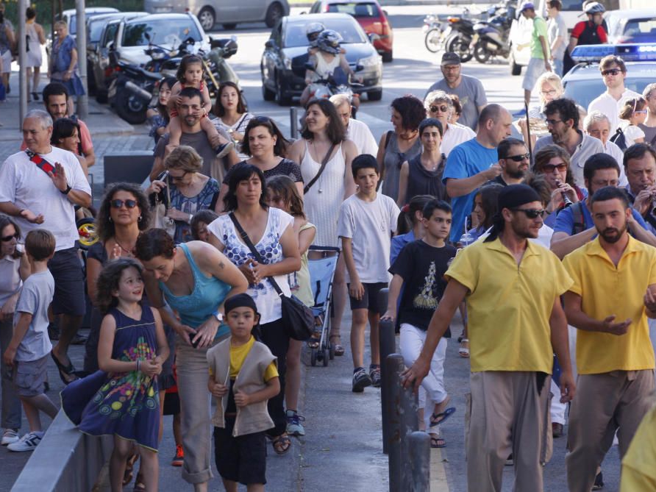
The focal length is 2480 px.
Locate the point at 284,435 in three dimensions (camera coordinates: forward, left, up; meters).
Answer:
(15.47, 0.27, -1.18)

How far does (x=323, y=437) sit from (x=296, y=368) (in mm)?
559

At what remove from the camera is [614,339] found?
41.2 feet

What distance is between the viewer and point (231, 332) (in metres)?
13.5

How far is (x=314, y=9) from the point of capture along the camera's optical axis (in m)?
66.6

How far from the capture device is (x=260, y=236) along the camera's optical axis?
1491cm

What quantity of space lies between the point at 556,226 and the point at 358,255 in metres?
3.60

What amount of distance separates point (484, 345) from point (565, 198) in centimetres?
400

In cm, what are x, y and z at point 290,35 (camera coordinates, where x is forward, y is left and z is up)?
(5109, 77, 434)

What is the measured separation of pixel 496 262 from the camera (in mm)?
12182

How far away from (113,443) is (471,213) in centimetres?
495

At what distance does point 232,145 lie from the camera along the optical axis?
19.3m

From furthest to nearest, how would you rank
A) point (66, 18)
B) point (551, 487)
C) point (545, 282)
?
point (66, 18)
point (551, 487)
point (545, 282)

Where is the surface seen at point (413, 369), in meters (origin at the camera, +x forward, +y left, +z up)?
(12.61, -0.44, -0.63)

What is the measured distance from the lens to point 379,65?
166 ft

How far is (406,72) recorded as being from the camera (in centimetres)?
6235

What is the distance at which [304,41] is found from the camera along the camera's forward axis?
166ft

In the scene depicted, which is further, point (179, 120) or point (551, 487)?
point (179, 120)

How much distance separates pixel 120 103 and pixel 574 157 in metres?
29.1

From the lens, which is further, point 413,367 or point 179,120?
point 179,120

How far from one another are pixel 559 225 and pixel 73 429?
10.9ft

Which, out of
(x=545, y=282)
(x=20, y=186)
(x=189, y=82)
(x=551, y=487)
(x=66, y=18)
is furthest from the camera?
(x=66, y=18)

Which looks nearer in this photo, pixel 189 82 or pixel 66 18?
pixel 189 82
